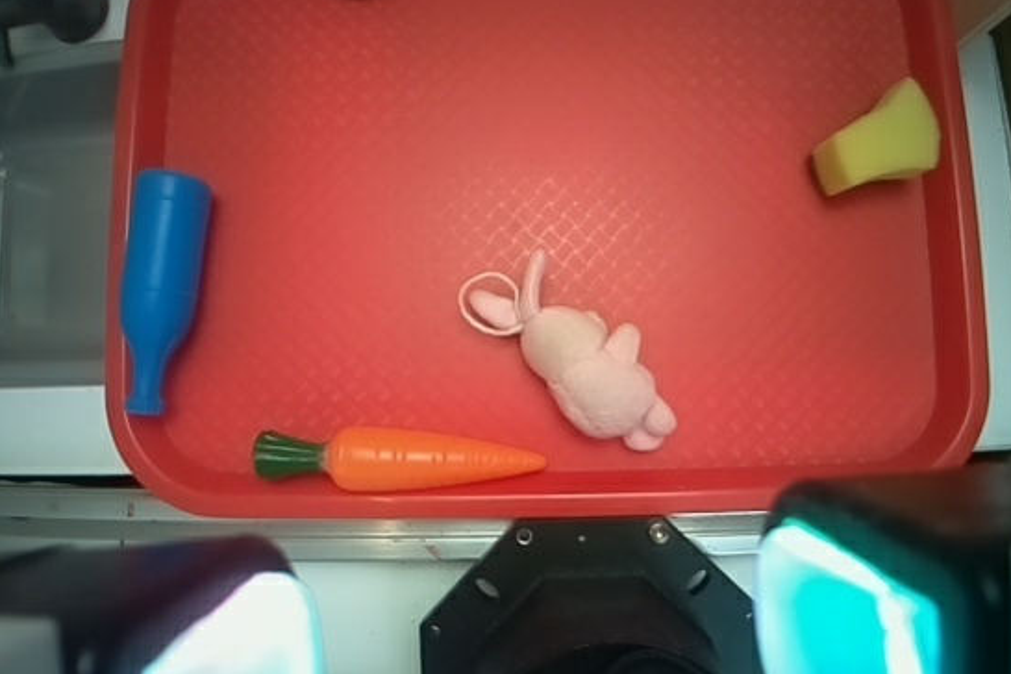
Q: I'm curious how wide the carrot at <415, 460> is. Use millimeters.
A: 25mm or so.
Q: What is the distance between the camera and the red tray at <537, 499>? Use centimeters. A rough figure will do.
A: Looks like 27cm.
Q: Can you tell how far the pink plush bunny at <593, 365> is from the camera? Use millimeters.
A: I'd say 249mm.
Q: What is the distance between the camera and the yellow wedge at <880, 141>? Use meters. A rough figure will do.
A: I'd estimate 0.27m.
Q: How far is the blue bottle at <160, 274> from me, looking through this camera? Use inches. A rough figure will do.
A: Looks like 10in.
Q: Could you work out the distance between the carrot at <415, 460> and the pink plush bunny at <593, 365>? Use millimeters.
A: That's roughly 86mm.
